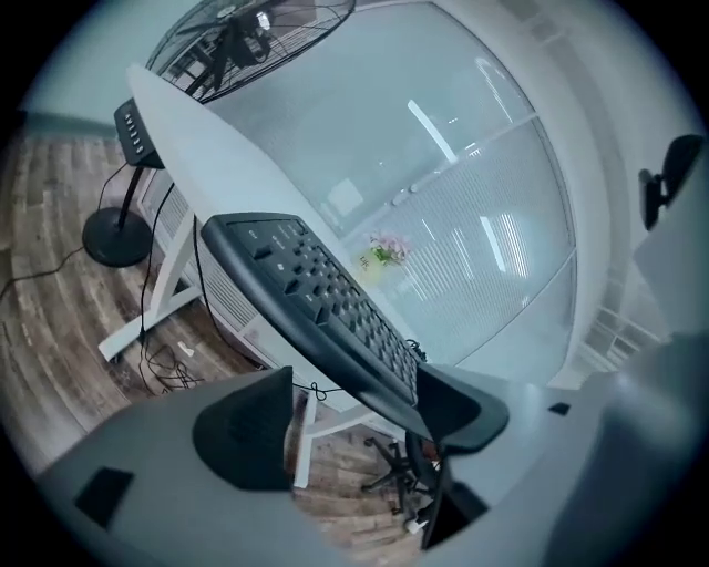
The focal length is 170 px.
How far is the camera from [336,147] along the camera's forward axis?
0.541 meters

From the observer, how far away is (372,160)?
0.563 meters

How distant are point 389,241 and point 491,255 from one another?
0.661 metres

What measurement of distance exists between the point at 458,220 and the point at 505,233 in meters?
0.327

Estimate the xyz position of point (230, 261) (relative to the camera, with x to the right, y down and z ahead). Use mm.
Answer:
(-55, -10, 63)

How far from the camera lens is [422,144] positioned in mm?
540

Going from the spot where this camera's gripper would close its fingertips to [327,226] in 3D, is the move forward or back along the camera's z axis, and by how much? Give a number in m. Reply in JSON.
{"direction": "forward", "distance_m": 0.517}

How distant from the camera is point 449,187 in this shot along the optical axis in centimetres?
60.3

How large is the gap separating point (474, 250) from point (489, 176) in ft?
1.226

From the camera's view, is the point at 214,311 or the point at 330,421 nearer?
the point at 330,421

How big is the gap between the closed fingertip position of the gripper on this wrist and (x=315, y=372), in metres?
0.944

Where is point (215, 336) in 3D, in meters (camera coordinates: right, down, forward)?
(-0.691, 0.258, 0.659)

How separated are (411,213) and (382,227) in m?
0.136

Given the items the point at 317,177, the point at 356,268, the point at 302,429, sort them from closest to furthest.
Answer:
the point at 356,268 < the point at 317,177 < the point at 302,429

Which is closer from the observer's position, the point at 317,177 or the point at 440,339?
the point at 317,177

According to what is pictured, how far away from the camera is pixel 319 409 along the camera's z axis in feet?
2.944

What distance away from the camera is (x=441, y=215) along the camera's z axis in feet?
2.105

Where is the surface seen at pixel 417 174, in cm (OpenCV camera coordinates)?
(25.1, -44.8, 58.6)

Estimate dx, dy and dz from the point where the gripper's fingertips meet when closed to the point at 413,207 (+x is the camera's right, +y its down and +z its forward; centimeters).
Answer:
(23.1, -36.7, 51.8)

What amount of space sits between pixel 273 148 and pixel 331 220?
0.396m

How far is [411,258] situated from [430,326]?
0.384m

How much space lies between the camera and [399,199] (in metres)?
0.611

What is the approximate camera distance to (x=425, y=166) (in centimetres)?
57.4

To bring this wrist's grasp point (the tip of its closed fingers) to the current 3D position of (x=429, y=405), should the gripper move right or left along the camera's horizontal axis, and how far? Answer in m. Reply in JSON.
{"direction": "right", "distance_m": 0.028}

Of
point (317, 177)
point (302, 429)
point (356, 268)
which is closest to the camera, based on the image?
point (356, 268)

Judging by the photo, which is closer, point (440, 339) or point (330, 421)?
point (330, 421)

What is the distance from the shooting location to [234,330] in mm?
754
